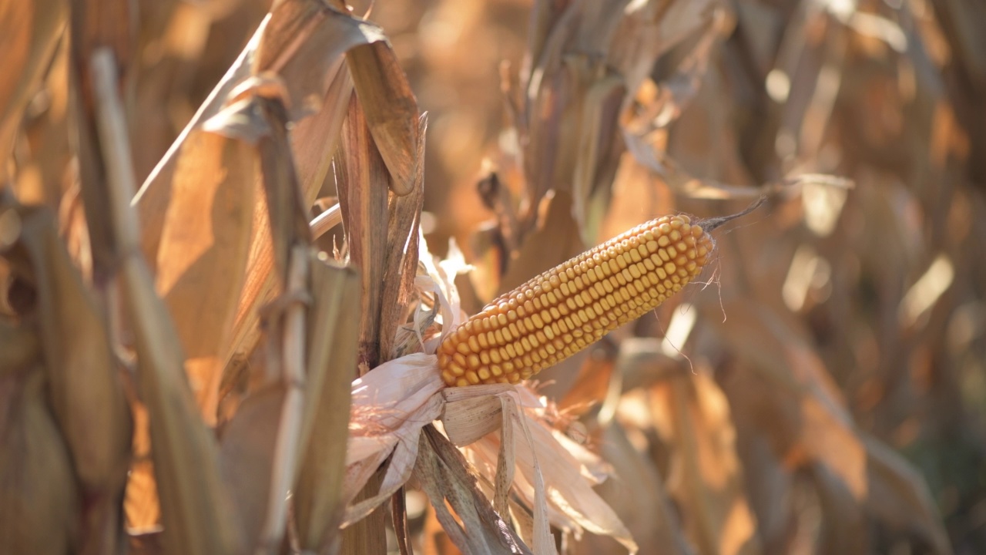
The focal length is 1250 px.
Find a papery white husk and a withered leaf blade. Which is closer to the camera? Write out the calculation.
Papery white husk: pixel (471, 429), depth ≈ 78.0 cm
Withered leaf blade: pixel (207, 251), depth ≈ 66.3 cm
Comparison: 66.3 < 78.0
Closer: withered leaf blade
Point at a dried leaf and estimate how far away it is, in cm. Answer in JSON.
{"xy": [326, 405], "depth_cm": 65.1}
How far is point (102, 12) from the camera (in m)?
0.606
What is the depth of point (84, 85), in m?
0.603
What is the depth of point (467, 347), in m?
0.768
